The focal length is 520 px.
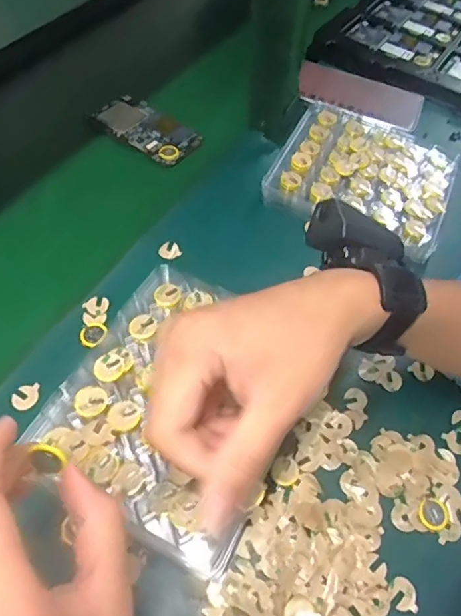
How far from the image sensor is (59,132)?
1.009 metres

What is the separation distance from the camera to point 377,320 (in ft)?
0.952

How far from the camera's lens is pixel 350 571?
1.093ft

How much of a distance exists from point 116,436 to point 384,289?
19.1 cm

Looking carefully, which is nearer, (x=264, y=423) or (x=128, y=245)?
(x=264, y=423)

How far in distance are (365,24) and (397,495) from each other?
62.2cm

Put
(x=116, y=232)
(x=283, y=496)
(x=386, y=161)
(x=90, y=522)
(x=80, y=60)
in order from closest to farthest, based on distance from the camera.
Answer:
(x=90, y=522) → (x=283, y=496) → (x=386, y=161) → (x=116, y=232) → (x=80, y=60)

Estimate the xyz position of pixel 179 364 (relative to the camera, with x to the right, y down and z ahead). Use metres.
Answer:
(-0.023, 0.026, 0.247)

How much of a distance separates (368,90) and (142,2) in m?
0.431

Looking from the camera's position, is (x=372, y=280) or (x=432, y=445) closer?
(x=372, y=280)

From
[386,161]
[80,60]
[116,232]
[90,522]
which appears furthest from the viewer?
[80,60]

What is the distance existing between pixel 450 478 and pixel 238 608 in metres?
0.167

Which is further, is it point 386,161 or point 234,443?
point 386,161

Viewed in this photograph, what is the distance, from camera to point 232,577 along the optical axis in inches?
12.97

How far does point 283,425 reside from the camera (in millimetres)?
255

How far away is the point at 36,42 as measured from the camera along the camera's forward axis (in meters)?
0.896

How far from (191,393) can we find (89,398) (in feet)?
0.412

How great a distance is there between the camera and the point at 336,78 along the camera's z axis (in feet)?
2.020

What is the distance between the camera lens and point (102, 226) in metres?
0.547

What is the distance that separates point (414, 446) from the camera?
37.6 centimetres

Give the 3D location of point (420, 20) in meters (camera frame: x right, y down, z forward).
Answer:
(0.270, -0.410, 0.690)

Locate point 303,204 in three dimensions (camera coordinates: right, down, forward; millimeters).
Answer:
(71, -100, 484)

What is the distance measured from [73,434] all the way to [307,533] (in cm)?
16.3
